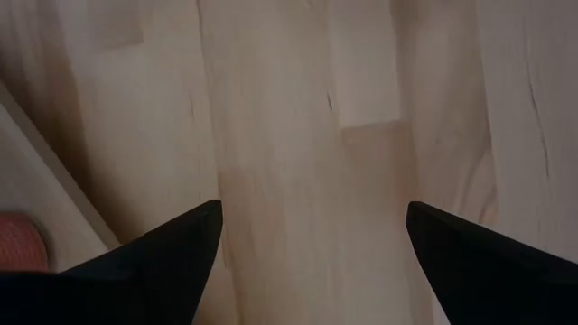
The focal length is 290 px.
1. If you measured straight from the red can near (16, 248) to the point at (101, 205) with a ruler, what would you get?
2.6 in.
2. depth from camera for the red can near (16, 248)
6.8 in.
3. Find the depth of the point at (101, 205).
9.2 in.
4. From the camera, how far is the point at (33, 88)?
9.5 in.
